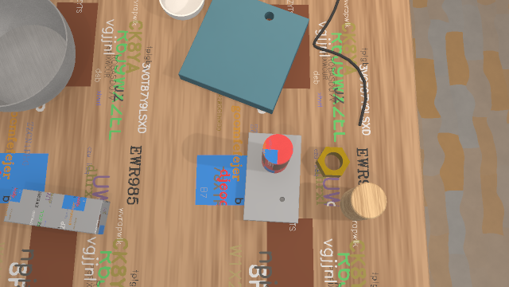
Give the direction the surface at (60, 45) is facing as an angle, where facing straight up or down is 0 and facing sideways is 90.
0 degrees.
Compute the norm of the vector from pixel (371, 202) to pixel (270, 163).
4 inches.
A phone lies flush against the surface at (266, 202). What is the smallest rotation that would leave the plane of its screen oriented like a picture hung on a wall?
90 degrees.
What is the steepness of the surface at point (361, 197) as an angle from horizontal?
0 degrees.
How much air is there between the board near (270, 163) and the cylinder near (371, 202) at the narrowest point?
2 inches.
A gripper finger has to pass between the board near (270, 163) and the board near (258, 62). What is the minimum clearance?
1 inch.
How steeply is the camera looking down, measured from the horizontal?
78 degrees.
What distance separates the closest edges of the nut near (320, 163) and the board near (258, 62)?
3 inches.
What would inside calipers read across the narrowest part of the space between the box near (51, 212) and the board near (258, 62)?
6 inches.
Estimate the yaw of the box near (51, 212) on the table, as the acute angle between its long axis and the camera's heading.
83 degrees.
